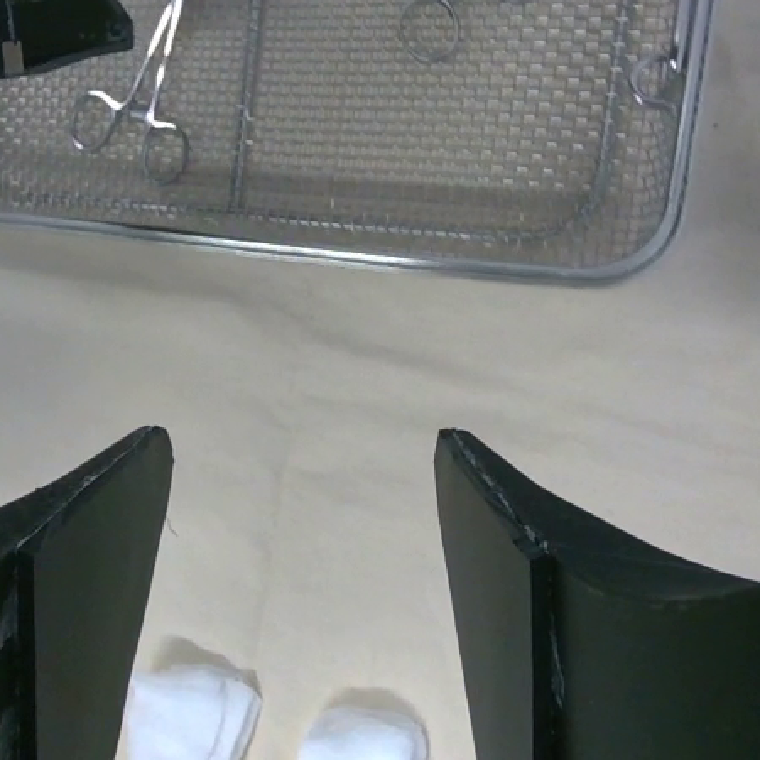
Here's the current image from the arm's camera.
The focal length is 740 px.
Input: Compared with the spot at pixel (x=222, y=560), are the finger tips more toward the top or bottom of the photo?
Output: Top.
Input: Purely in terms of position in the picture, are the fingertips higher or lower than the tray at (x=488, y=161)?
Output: Lower.
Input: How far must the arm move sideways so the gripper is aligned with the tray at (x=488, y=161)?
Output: Right 0.070 meters.
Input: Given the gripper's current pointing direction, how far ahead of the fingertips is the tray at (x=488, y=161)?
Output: 0.171 meters.
